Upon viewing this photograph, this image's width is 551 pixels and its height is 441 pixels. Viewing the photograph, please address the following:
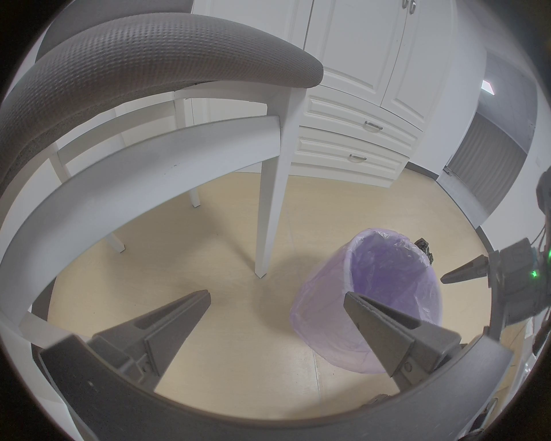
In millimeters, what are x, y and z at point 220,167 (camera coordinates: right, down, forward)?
(-40, -39, 101)

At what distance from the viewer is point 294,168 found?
752mm

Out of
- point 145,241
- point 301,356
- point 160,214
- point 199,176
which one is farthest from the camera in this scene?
point 160,214

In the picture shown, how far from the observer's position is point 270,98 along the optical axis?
0.110 meters

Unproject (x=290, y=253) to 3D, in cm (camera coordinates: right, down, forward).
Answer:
(4.8, 10.3, 46.9)

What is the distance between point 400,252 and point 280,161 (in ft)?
0.999

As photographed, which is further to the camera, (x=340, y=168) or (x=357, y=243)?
(x=340, y=168)

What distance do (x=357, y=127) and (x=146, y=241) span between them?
0.977 m

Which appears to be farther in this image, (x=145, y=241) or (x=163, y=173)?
(x=145, y=241)

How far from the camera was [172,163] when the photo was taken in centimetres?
7.3

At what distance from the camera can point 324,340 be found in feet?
0.549

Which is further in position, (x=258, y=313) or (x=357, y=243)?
(x=258, y=313)

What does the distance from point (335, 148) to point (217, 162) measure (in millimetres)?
725

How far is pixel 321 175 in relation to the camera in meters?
0.792

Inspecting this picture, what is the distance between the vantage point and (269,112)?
12.0cm

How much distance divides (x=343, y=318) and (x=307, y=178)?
0.731 m

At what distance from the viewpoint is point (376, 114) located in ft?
1.665

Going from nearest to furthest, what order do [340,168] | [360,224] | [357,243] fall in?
[357,243] → [360,224] → [340,168]

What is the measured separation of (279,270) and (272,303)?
0.098 m

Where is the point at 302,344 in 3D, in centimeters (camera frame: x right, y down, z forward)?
(6.8, 30.2, 30.0)

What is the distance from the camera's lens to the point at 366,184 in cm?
85.3

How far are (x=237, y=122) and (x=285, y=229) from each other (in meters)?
0.456

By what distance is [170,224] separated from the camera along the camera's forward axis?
0.471m
